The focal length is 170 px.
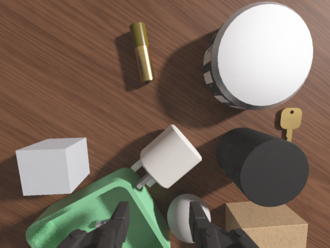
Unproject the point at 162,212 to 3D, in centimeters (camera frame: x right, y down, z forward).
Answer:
(-0.3, 10.0, 18.9)

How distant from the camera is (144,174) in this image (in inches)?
7.13

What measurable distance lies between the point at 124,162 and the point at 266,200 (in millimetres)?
133

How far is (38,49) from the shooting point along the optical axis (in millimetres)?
158

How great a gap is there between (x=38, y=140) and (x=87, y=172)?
2.36 inches

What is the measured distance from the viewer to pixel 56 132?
0.561ft

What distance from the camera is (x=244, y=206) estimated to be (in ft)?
0.60

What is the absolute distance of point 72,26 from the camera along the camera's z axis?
156 mm

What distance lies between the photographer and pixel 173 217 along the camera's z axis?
0.505 ft

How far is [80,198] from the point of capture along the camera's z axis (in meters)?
0.15

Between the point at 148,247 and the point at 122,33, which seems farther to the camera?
the point at 148,247

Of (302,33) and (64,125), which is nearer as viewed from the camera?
(302,33)

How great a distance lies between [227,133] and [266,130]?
0.04 m

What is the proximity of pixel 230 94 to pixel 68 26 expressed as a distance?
0.16 m

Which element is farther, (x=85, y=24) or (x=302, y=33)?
(x=85, y=24)

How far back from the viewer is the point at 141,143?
17.6 cm

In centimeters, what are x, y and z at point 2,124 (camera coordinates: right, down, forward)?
(-16.3, 0.0, 16.8)

